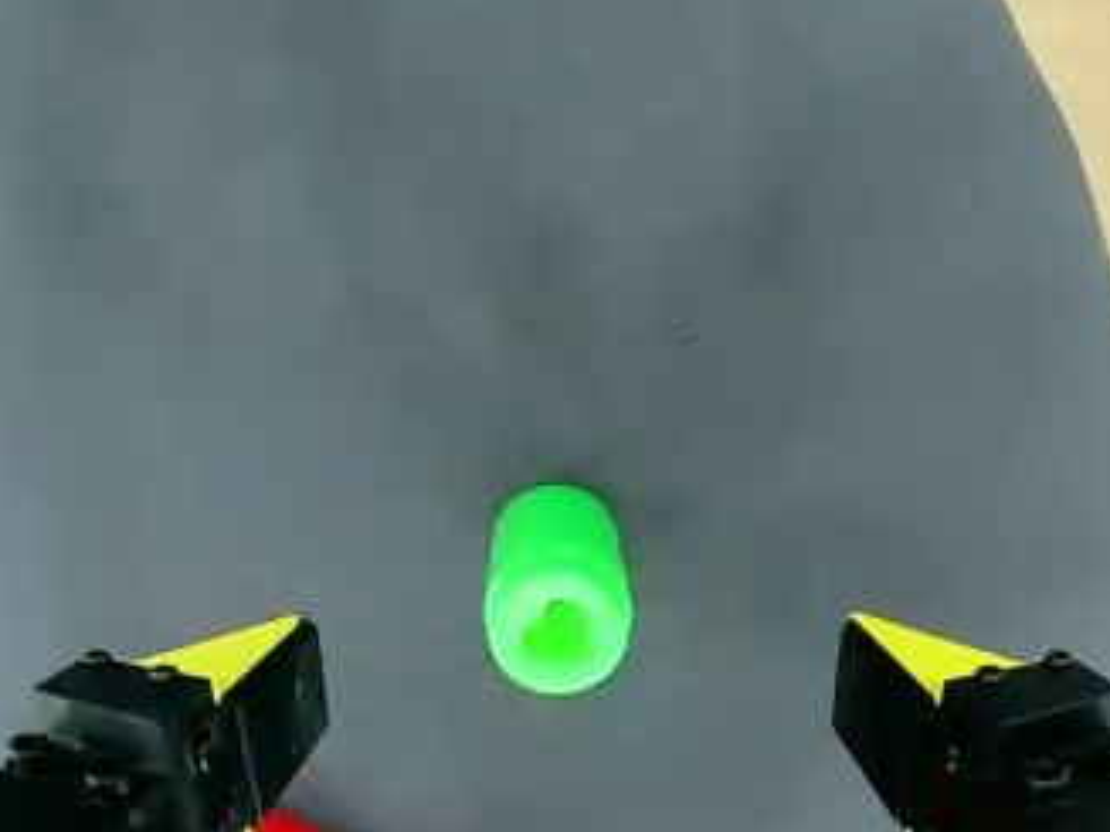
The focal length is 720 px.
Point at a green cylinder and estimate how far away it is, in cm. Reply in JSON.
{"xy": [551, 585], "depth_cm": 10.9}
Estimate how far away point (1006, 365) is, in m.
0.16
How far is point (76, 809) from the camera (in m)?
0.05
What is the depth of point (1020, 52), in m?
0.16
